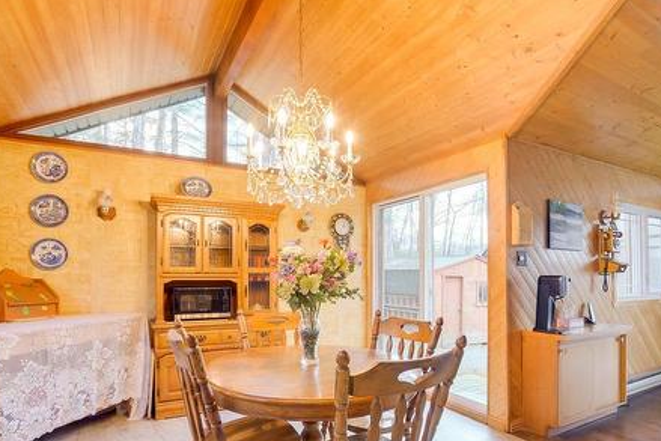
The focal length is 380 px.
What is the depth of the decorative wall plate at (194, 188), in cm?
393.9
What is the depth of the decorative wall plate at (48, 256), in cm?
339.6
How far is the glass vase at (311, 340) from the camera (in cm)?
205.5
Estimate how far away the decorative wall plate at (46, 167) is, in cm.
340.6
